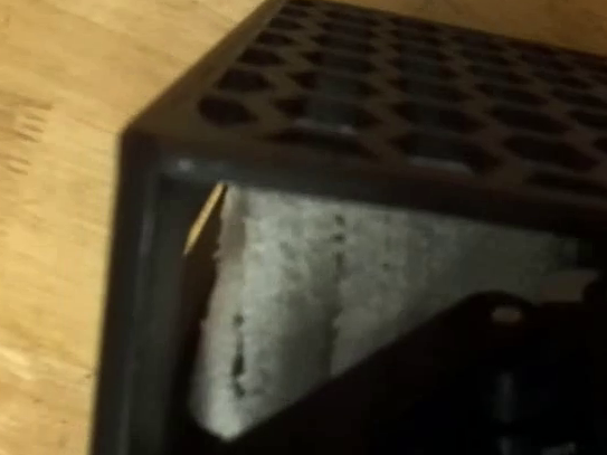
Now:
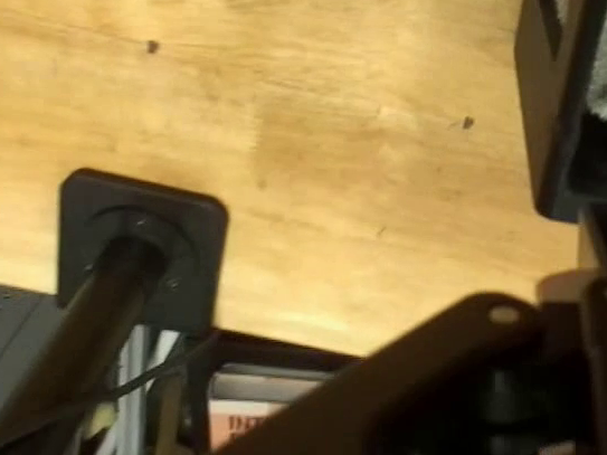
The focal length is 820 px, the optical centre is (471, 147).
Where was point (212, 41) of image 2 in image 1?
out of view
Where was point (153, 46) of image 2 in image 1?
out of view
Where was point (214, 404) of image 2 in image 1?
out of view
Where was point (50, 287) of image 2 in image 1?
out of view
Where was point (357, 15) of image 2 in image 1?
out of view
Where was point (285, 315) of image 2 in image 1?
out of view
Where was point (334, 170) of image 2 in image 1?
out of view
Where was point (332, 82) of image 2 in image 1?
out of view
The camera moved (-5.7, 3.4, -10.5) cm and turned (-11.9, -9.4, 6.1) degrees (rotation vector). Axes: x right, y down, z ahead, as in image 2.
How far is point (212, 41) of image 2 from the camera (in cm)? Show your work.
Same point in image 1: out of view, so can't triangulate
Depth ≈ 35.0 cm
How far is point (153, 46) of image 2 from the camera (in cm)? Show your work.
Same point in image 1: out of view, so can't triangulate
Depth ≈ 35.1 cm
